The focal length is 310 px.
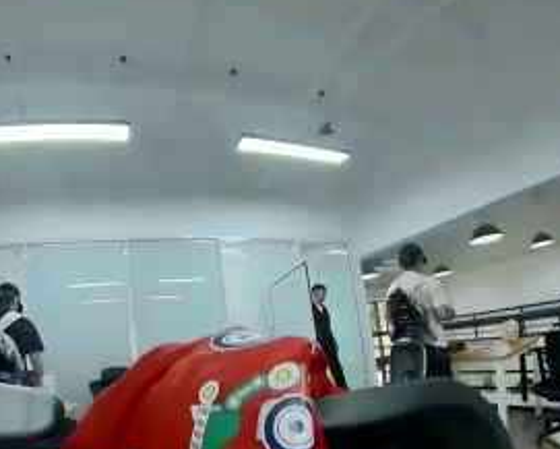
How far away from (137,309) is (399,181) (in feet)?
12.60

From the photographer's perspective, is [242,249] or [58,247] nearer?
[58,247]

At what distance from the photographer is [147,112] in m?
3.36

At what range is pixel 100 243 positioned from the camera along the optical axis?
127.32 inches

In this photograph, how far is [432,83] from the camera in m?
3.85

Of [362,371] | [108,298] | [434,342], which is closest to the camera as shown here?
[434,342]

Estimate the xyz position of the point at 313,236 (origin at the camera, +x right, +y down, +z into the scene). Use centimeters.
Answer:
(49.5, 17.8, 472.7)

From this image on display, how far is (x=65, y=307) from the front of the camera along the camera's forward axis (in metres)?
2.77

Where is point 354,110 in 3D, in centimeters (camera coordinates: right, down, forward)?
(97.0, -148.7, 413.8)

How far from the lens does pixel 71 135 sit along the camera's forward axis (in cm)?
228.4

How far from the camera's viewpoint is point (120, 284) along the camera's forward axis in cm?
317.1

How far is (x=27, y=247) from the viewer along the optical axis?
281.1 cm

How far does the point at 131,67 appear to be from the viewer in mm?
2878

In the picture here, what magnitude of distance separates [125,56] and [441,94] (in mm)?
3665

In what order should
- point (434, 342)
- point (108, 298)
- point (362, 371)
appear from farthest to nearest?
point (362, 371) > point (108, 298) > point (434, 342)

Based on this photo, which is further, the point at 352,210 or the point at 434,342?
the point at 352,210

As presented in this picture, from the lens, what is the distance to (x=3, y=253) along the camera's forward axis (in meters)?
2.65

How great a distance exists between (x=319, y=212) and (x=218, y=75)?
2519mm

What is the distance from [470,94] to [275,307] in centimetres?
348.2

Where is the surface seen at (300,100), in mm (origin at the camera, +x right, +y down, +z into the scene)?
(267, -1509, 3860)

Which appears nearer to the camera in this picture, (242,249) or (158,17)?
(158,17)

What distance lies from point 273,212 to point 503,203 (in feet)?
9.46

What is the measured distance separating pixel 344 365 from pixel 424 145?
323.7 cm
